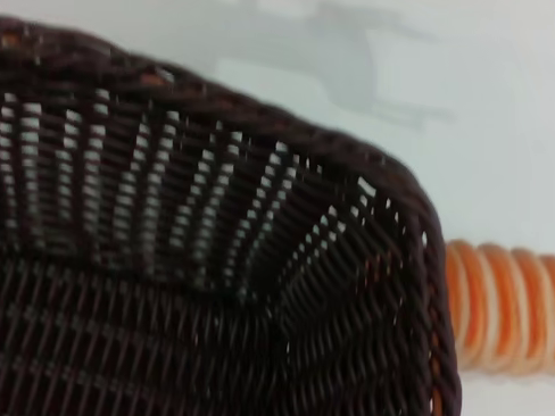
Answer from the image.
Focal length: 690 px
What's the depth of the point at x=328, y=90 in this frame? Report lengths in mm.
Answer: 412 mm
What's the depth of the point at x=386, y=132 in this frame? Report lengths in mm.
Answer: 408 mm
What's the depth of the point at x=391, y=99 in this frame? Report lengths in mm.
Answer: 426 mm
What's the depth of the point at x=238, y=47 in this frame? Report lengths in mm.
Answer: 407 mm
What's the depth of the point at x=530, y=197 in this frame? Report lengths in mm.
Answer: 420 mm
